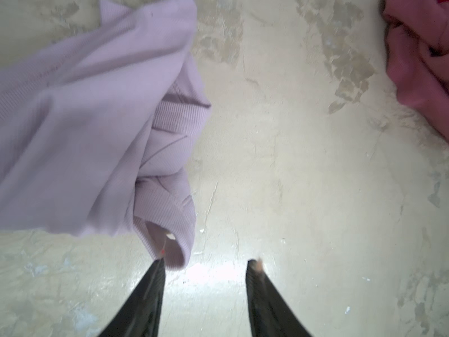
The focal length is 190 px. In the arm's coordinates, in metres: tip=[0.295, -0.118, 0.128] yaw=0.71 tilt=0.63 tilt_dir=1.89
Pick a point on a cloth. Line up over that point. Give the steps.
Cloth: pixel (424, 82)
Where the gripper would land: (184, 239)
Offset right in the picture ~ 0.355 m
Offset up in the picture ~ 0.179 m
Picture right, in the arm's axes = (cos(yaw), sin(yaw)) = (cos(0.71), sin(0.71)) = (0.758, 0.652)
Picture up, in the arm's axes = (-sin(yaw), cos(yaw)) = (-0.652, 0.758)
Move = offset right * picture right + offset up * picture up = 0.355 * (0.758, 0.652) + 0.179 * (-0.652, 0.758) = (0.152, 0.367) m
Goal = tip + move = (0.295, -0.118) + (0.152, 0.367) = (0.447, 0.249) m
Distance to move = sqrt(0.152**2 + 0.367**2) = 0.397 m
Lined up already (within 0.02 m)? 0.397 >= 0.02, so no
